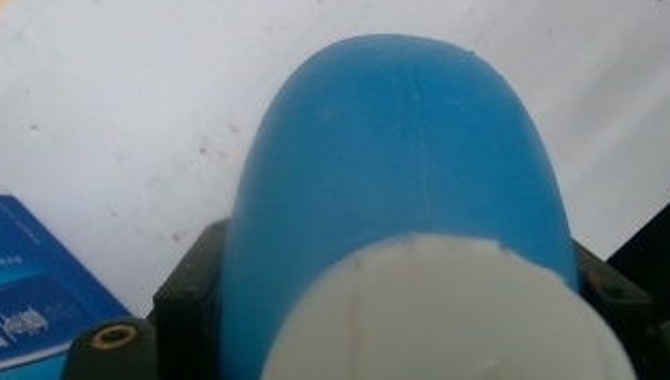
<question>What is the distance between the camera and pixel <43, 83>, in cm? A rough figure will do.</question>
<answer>approx. 40 centimeters</answer>
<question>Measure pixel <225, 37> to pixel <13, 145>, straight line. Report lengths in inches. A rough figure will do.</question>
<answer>approx. 8 inches</answer>
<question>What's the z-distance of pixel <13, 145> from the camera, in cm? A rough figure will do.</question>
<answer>approx. 40 centimeters</answer>
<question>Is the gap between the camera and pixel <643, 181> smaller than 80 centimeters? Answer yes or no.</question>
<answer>yes</answer>
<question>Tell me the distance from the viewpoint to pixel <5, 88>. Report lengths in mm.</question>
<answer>approx. 400 millimeters</answer>
